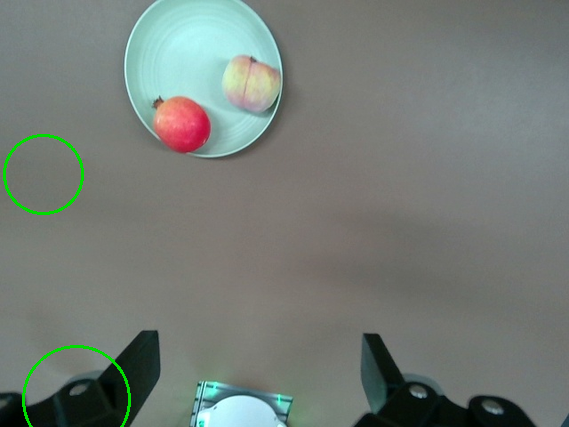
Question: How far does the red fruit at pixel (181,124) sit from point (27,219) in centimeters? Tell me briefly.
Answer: About 34.2 cm, straight-line.

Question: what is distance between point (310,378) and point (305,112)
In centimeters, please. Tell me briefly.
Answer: Roughly 50.8 cm.

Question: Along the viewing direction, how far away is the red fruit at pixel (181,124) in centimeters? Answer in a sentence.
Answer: Its depth is about 47.4 cm.

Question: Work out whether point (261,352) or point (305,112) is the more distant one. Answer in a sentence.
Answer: Point (261,352) is the farther one.

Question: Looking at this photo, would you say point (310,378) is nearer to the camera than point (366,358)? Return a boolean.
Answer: false

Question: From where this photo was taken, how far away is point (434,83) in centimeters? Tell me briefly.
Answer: 51.8 cm, roughly.

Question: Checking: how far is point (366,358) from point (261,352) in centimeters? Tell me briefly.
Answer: Around 57.2 cm.

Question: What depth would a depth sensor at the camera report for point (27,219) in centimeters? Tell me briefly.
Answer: 58.0 cm, roughly.

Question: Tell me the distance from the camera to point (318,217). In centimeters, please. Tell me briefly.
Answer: Approximately 58.1 cm.

